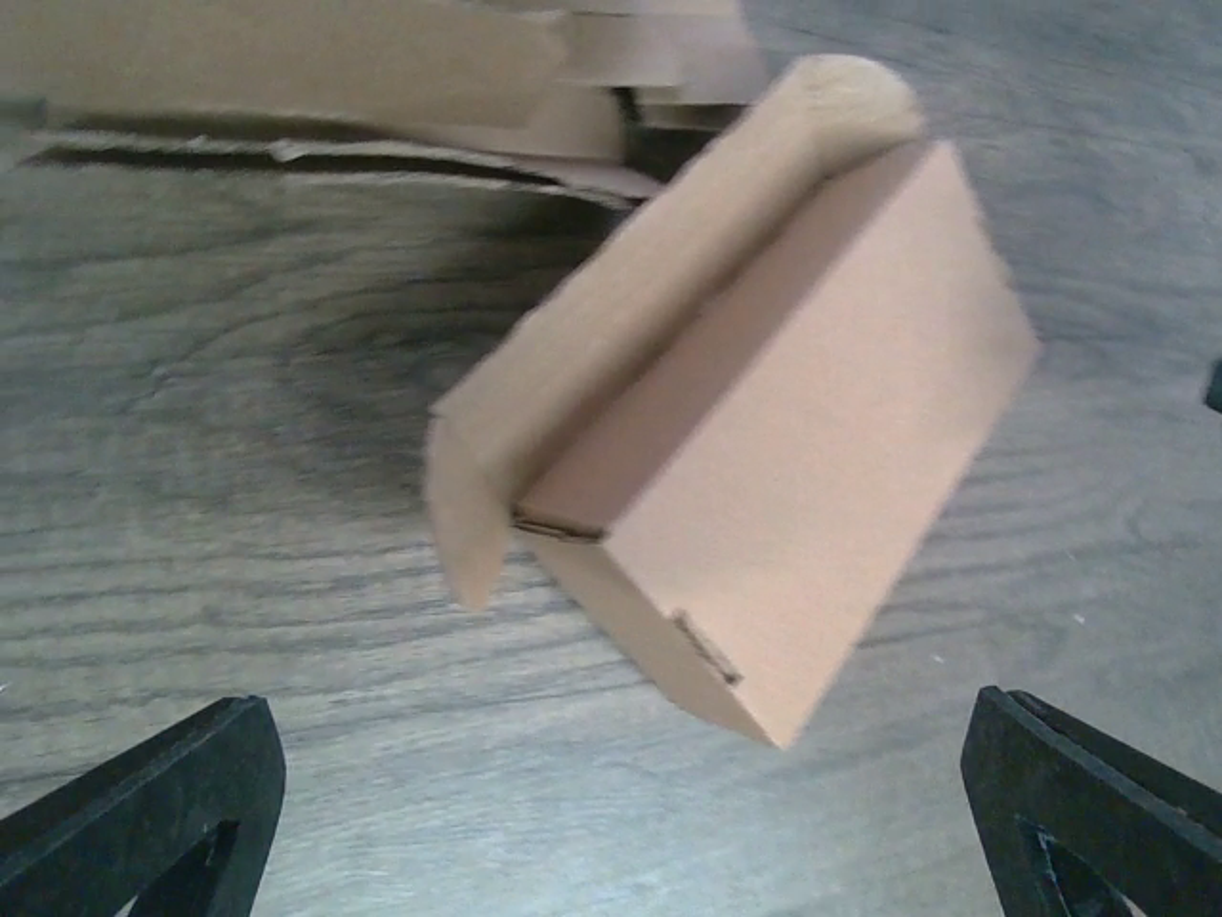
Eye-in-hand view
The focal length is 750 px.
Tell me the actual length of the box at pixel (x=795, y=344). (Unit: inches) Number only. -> 8.4
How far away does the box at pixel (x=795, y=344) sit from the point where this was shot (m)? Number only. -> 0.211
